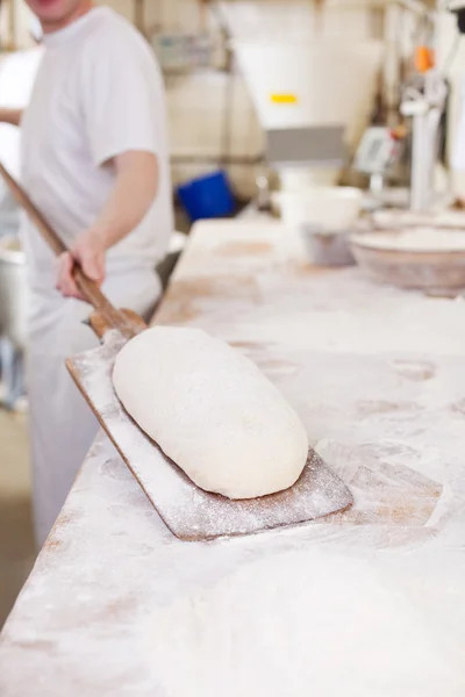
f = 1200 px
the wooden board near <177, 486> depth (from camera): 198 centimetres
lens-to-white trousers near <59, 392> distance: 303 centimetres
